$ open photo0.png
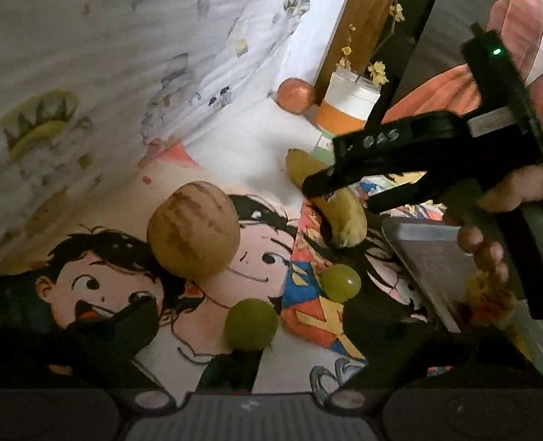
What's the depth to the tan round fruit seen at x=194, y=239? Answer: ~15.7 cm
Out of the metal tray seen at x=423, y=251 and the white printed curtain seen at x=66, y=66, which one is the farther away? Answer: the metal tray
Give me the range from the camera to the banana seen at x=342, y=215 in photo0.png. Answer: ~26.5 cm
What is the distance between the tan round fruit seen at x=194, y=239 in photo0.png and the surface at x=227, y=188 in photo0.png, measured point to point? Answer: ~12.5 cm
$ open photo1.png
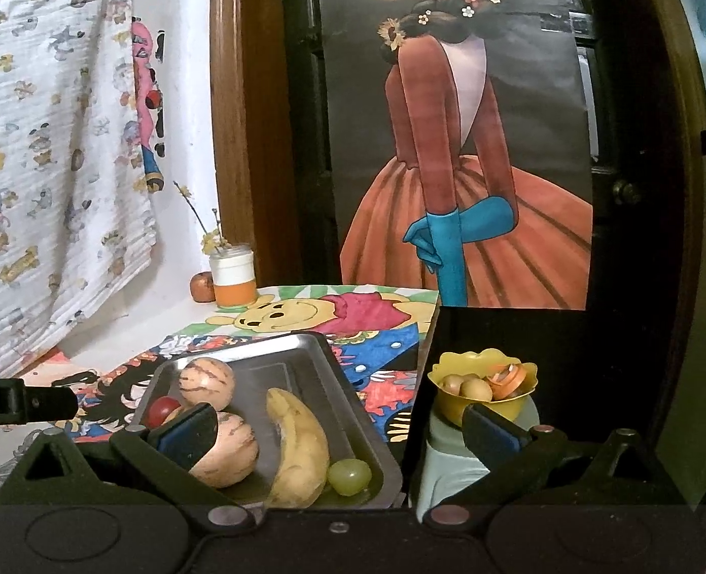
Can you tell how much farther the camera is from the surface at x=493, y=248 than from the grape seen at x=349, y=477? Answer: ~59.1 cm
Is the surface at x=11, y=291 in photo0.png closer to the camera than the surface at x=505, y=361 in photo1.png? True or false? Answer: true
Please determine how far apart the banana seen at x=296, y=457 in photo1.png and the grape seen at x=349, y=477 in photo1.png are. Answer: ~3.4 cm
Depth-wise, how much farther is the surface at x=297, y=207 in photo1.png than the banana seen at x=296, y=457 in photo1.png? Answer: ~69.6 cm
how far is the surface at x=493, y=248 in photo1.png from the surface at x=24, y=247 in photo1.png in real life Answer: ~85.8 cm
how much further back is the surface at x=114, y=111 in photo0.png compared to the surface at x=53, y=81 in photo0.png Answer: ~4.8 cm
